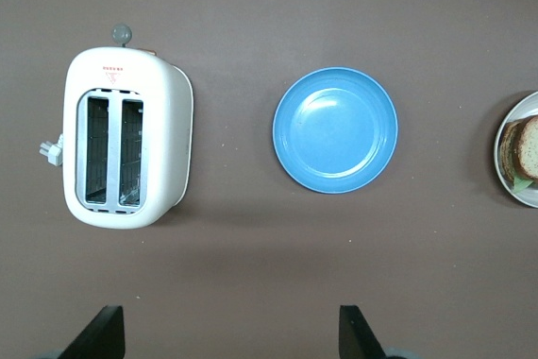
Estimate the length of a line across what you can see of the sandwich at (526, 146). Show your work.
Physical span ≈ 11.2 cm
Edge pixels: (526, 117), (526, 186)
Span in pixels = 186 - 117 = 69 px
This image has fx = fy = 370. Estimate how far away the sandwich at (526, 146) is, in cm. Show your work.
Distance = focal length · physical span / span in pixels = 370 · 11.2 / 69 = 60.1 cm
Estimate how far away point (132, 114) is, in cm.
45.9
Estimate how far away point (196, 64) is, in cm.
58.1
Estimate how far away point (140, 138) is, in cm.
48.5
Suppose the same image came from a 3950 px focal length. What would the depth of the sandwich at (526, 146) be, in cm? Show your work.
Distance = focal length · physical span / span in pixels = 3950 · 11.2 / 69 = 641.2 cm
